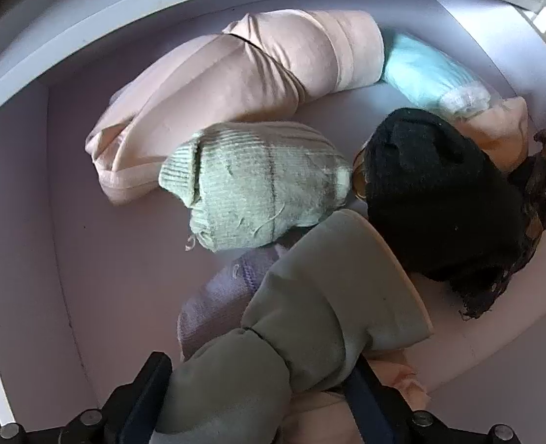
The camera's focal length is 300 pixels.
Which has more distance from the camera: point (14, 216) or point (302, 320)?
Point (14, 216)
Is the camera more than 8 cm away from point (467, 364)?
Yes
Give me the range from the camera to point (320, 59).
15.4 cm
What's the camera's distance to point (162, 193)?
19.5 cm
How far apart, point to point, are point (22, 204) and point (302, 320)?
20.9 cm
Judging from the image, how far is point (17, 175) from point (14, 216)?
3.7 cm
